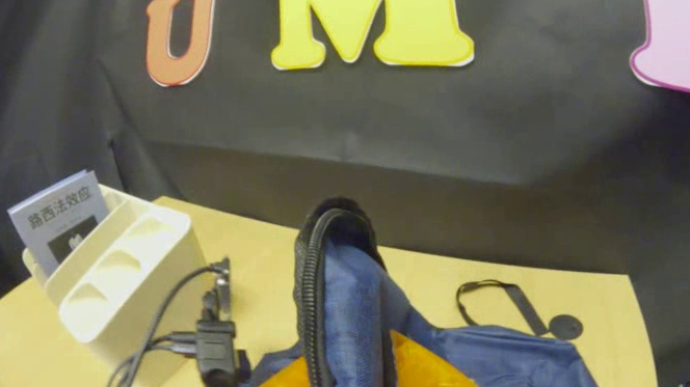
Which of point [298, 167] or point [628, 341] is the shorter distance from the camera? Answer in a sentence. Comparing point [298, 167] with point [628, 341], the nearer to the camera is point [628, 341].
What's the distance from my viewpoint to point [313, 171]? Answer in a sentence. From the lens, point [313, 171] is about 600 millimetres away.
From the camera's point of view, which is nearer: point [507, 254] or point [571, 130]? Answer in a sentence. For point [507, 254] versus point [571, 130], closer to the camera is point [571, 130].
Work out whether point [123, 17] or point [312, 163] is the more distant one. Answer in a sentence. Between point [312, 163] and point [123, 17], the one that lies farther from the camera is point [123, 17].
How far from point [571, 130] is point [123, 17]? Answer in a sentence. Point [123, 17] and point [571, 130] are 1161 millimetres apart.
